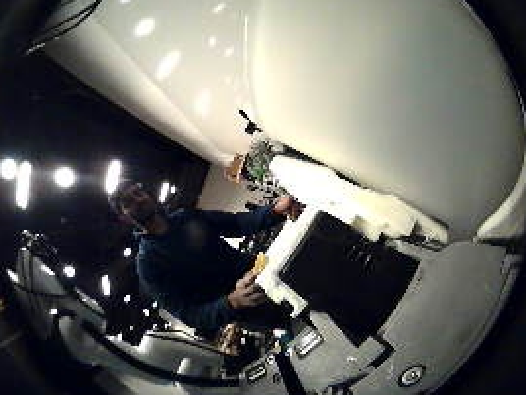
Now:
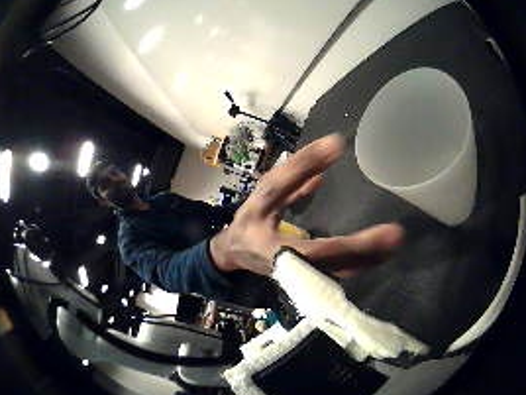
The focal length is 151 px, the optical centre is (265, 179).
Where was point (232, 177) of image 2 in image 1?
[257, 193]
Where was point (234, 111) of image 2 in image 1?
[251, 127]
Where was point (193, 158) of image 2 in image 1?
[218, 176]
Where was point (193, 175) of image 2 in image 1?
[219, 193]
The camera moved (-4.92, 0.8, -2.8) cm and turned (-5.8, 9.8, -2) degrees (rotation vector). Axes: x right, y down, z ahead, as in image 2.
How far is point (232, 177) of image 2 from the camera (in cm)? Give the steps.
In image 1: (257, 193)
Lens distortion: small
Without the rotation = (257, 193) rotated by (5.8, -9.8, 2) degrees = (230, 177)
Shift in x = 230 - 232 = -2 px, too small to triangulate
Depth ≈ 602.2 cm
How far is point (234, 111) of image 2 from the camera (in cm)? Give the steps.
In image 1: (251, 127)
Lens distortion: too large to triangulate
Depth ≈ 111.7 cm
